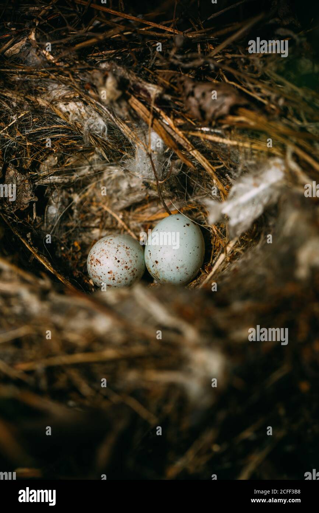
How wide must the gripper open to fit around the speckled egg seen at (174, 250)?

1.6 centimeters

Camera distance of the speckled egg seen at (174, 250)?

9.4 centimeters

